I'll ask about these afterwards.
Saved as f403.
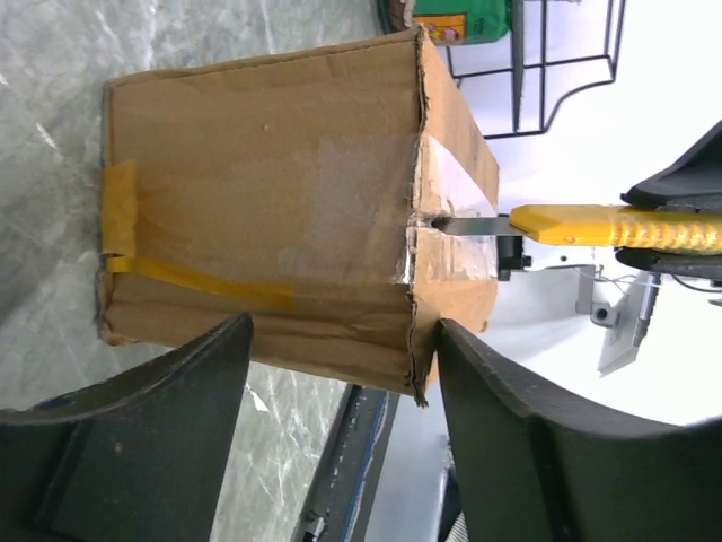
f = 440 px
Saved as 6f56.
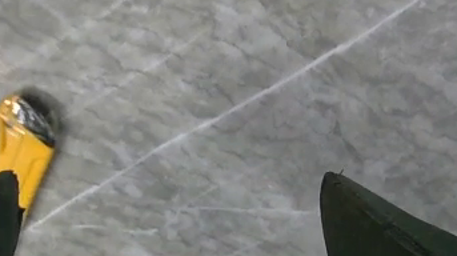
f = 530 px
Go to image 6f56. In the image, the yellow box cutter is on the left.
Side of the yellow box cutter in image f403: right.
